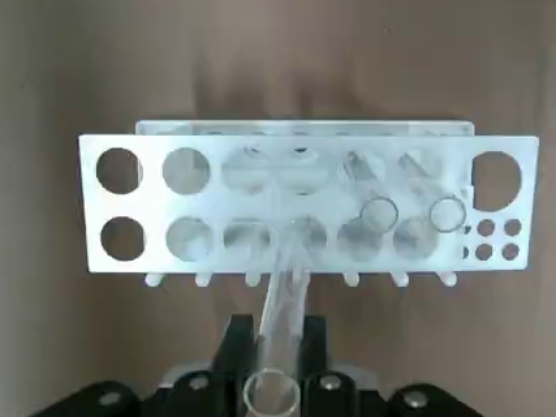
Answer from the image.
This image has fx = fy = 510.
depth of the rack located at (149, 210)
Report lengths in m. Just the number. 0.249
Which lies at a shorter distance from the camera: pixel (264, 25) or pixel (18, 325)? pixel (264, 25)
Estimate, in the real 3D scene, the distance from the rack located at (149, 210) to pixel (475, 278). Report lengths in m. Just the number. 0.234
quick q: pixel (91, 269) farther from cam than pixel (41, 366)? No
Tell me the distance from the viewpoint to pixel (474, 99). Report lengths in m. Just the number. 0.324
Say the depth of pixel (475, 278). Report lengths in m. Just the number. 0.355
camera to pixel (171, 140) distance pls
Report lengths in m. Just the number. 0.240
